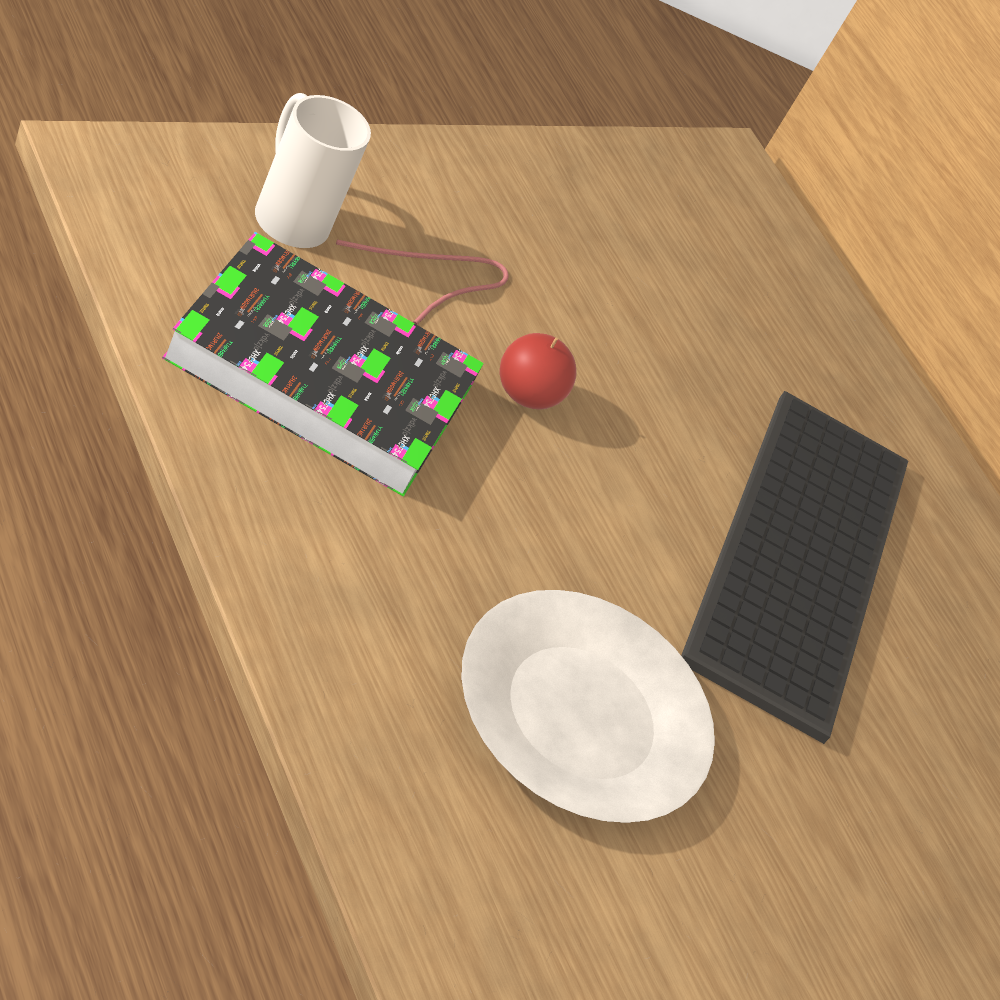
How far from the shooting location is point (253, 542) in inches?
54.83

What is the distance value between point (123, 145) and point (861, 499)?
2.313 ft

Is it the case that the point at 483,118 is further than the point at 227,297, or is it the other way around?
the point at 483,118

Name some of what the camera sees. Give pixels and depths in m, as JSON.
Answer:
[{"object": "mug", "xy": [311, 169], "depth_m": 1.556}]

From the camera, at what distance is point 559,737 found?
4.524 ft

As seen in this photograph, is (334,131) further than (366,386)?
Yes

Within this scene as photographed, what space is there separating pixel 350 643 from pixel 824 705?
383 millimetres

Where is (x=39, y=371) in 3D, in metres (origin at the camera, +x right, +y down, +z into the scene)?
(-0.636, -0.177, 2.624)

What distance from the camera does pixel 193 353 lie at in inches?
57.61

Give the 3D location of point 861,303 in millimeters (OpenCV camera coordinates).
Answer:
(358, -194, 1882)

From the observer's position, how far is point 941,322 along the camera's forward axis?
1878 mm

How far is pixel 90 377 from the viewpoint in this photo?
8.702 ft

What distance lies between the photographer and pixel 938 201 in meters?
1.866

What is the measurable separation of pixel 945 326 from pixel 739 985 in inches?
31.85

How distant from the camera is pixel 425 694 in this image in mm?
1363

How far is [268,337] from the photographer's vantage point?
4.875ft

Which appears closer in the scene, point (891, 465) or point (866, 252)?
point (891, 465)

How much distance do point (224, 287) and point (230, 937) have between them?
3.155 ft
